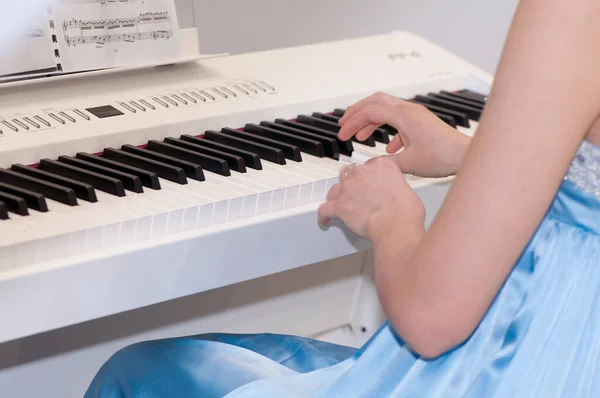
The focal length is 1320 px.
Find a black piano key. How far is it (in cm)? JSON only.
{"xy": [147, 165], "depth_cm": 127.1}
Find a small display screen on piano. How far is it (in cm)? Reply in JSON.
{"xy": [104, 111], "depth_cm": 135.1}
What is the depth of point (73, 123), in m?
1.313
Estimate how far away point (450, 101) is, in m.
1.571
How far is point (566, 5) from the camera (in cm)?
93.1
